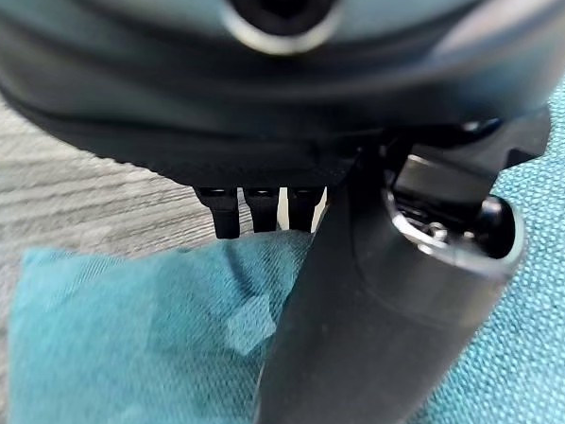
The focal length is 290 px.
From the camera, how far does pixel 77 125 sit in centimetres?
5.9

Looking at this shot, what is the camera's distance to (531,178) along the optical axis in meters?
0.09

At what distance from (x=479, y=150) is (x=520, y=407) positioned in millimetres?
69

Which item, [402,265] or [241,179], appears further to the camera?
[241,179]

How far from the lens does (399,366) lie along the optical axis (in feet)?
0.19

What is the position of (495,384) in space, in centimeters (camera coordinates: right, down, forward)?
(5.8, 4.7, 7.5)

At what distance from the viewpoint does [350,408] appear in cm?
7.0

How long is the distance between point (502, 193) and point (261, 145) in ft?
0.29

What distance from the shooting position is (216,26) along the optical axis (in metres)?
0.04

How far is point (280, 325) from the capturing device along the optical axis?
83 millimetres

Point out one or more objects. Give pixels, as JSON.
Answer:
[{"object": "teal cloth", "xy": [154, 339]}]

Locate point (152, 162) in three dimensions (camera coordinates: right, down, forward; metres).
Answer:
(-0.033, -0.013, 0.074)

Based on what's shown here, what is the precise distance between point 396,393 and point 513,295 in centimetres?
5.1

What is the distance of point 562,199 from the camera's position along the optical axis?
88mm

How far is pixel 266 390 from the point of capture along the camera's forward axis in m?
0.09

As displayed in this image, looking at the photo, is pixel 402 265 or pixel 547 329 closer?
pixel 402 265

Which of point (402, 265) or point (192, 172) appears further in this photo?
point (192, 172)
